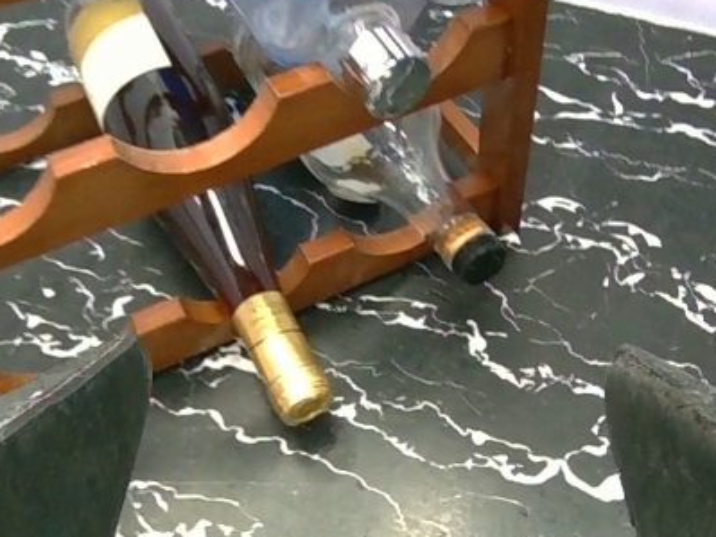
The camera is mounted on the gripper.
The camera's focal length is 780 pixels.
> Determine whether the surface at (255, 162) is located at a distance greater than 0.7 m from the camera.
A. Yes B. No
B
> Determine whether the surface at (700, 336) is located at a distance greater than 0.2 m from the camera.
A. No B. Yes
B
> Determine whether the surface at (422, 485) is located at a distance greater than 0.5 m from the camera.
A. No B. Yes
A
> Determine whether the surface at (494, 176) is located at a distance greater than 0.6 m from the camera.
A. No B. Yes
A
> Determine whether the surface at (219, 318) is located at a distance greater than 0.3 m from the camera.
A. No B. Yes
B
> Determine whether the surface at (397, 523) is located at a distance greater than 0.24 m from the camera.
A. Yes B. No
A
